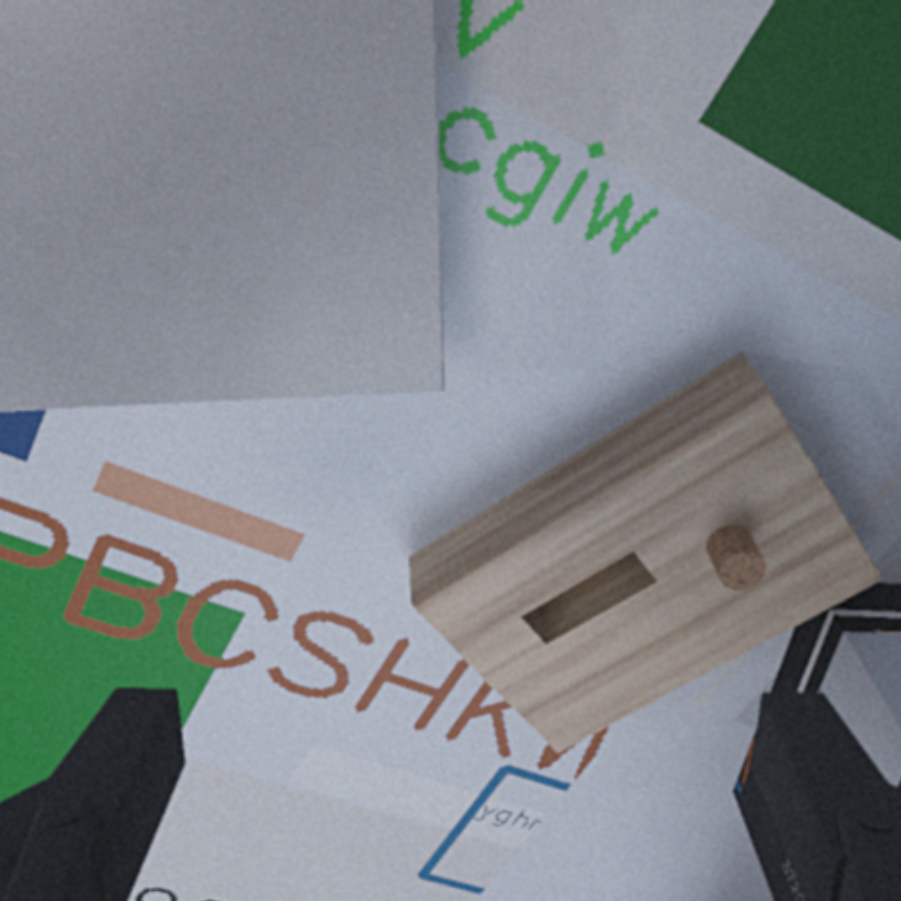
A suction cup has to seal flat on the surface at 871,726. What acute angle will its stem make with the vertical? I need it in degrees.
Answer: 90
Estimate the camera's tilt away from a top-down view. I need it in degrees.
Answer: 32
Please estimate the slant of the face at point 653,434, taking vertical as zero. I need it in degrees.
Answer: 0
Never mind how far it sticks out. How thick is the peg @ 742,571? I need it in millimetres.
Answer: 10
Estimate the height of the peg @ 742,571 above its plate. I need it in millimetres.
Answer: 10
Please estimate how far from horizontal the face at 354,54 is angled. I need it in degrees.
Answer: 0
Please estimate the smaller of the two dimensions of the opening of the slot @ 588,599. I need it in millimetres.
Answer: 11
